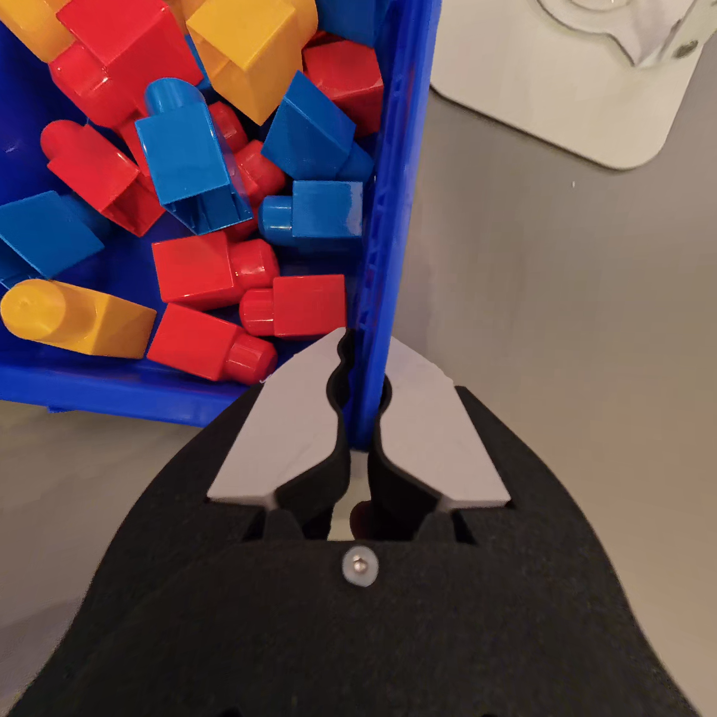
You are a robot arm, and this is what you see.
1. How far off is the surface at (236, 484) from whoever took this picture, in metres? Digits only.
0.065
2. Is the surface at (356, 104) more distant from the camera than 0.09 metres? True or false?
true
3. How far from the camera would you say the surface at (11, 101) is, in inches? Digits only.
5.6
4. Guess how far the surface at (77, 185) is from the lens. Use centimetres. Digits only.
15.1
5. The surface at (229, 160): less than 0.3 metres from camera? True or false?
true
